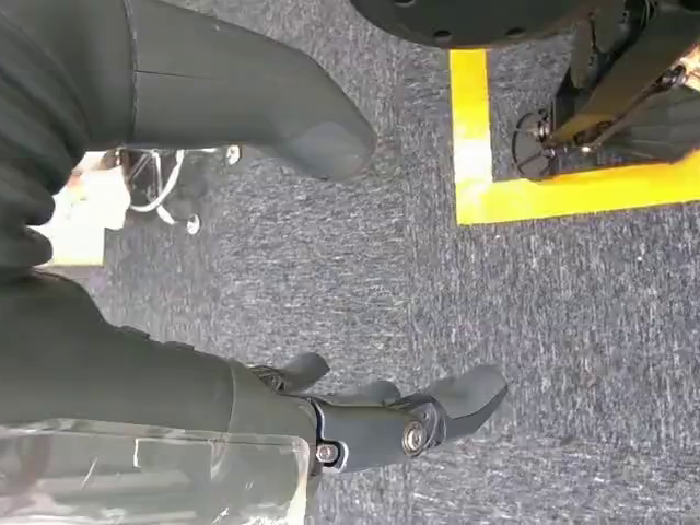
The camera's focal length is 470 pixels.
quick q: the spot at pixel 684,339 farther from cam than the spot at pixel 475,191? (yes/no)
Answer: No.
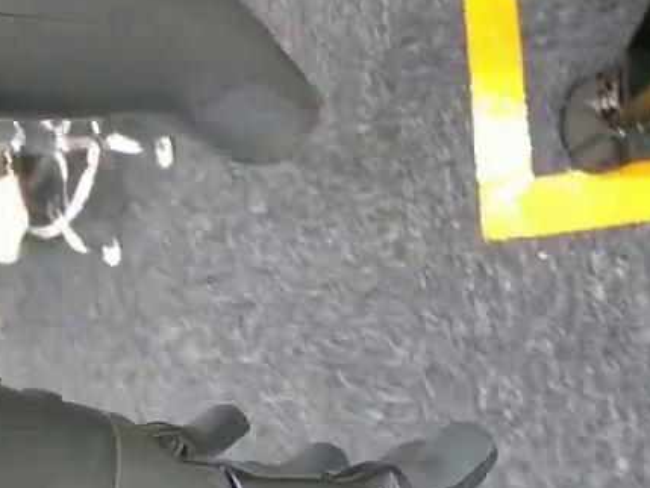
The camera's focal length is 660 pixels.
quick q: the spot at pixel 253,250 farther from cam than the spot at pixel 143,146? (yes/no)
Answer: No.
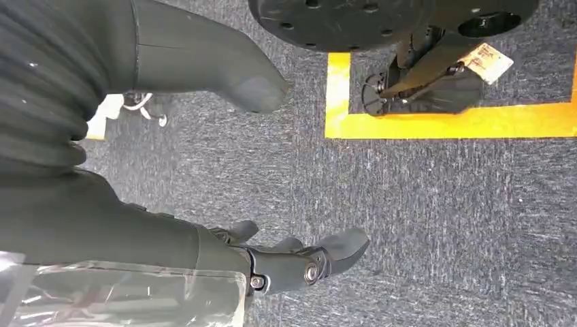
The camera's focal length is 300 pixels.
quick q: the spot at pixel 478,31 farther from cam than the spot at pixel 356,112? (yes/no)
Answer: No.
